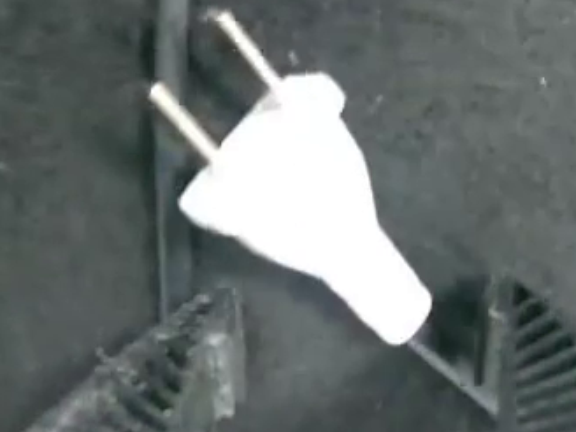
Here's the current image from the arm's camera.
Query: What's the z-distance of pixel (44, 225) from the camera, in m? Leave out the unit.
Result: 0.110
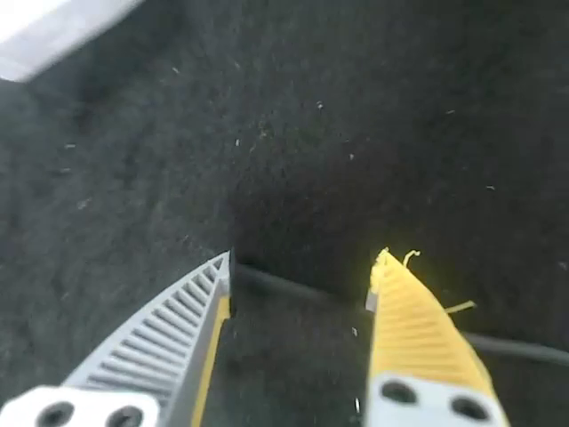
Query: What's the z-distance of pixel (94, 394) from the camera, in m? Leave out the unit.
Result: 0.073
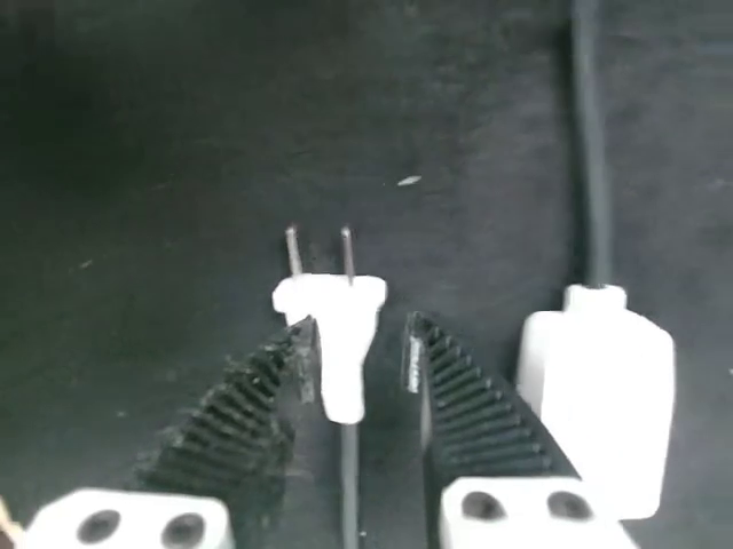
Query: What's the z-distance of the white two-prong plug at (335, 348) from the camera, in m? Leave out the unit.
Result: 0.120
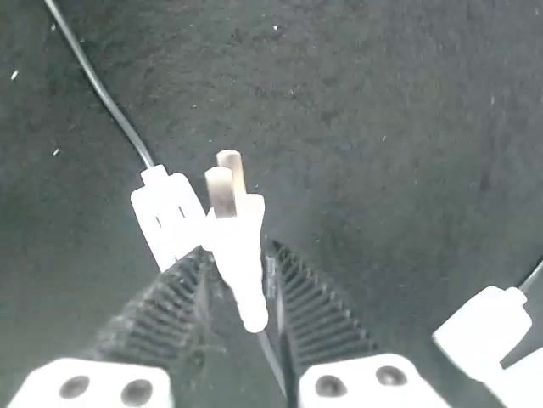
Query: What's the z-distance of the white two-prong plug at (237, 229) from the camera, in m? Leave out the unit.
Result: 0.113
